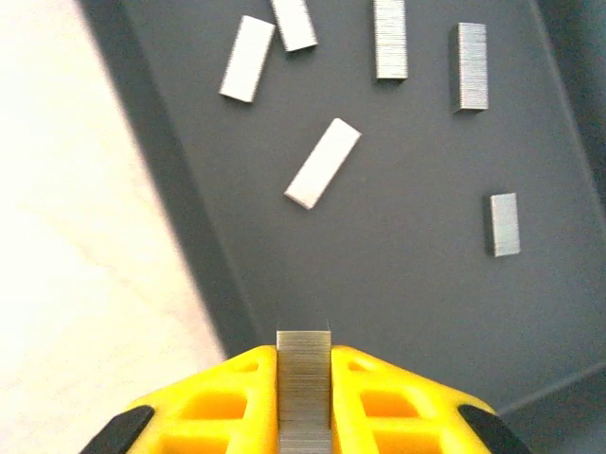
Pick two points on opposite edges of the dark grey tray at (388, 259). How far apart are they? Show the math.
Real size: about 18.8 cm
Edge pixels: (167, 204), (598, 204)
Size in pixels = 598 - 167 = 431 px
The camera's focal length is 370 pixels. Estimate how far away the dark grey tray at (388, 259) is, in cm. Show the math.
Depth = focal length * real size / size in pixels = 370 * 18.8 / 431 = 16.1 cm
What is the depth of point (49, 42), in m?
0.146
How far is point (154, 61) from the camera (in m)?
0.147
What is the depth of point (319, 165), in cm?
14.7
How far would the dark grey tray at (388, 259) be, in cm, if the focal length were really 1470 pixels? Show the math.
Depth = focal length * real size / size in pixels = 1470 * 18.8 / 431 = 64.1 cm
